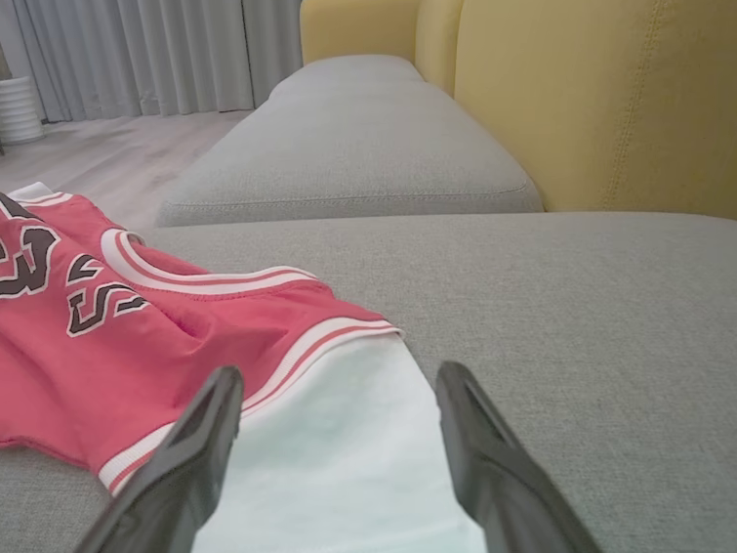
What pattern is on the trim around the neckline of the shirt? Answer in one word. Stripes
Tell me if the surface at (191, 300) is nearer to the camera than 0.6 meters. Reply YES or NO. YES
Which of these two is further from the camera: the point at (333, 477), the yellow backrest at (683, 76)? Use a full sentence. Of the point at (333, 477) and the yellow backrest at (683, 76), the more distant from the viewpoint is the yellow backrest.
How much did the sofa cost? Can't tell from the photo.
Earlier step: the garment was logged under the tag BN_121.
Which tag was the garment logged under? The garment was logged under the tag BN_121.
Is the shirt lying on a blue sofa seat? No, the sofa seat it is lying on is grey.
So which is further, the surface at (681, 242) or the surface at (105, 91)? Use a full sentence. Seen from the camera, of the surface at (681, 242) and the surface at (105, 91) the further one is the surface at (105, 91).
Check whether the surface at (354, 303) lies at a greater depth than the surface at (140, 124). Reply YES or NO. NO
